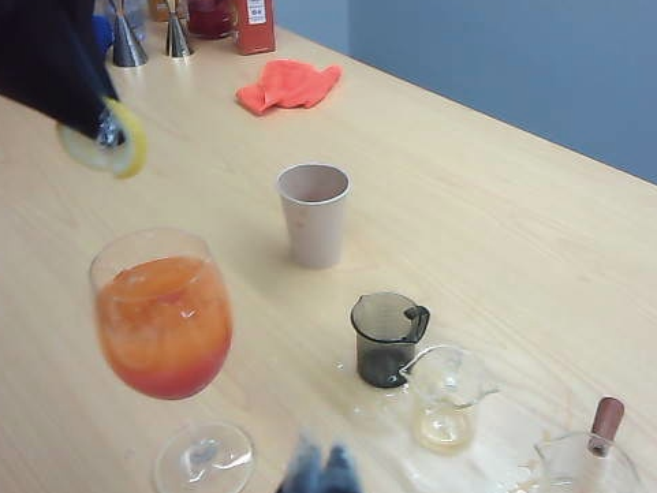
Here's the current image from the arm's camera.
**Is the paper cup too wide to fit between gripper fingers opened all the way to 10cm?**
no

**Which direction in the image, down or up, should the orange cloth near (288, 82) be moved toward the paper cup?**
down

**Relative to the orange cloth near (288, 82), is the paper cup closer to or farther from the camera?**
closer

